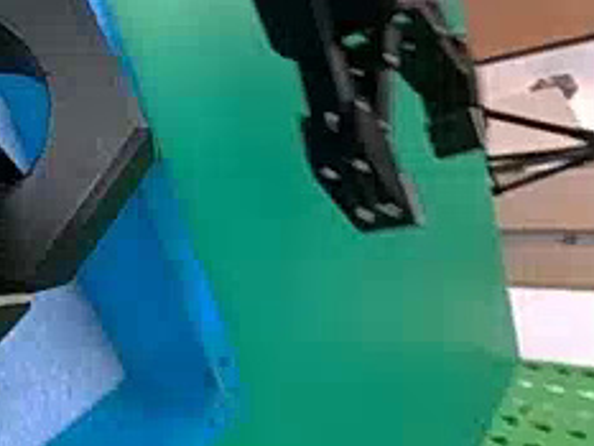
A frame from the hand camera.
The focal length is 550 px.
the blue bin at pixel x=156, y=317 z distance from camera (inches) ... 12.3
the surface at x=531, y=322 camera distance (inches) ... 53.1
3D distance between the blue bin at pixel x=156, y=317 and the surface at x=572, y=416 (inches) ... 32.7
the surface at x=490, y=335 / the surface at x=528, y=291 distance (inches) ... 24.2
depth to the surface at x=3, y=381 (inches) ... 11.7
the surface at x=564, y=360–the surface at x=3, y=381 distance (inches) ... 45.7
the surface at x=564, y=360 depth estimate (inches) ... 46.6
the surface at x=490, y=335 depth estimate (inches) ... 37.1
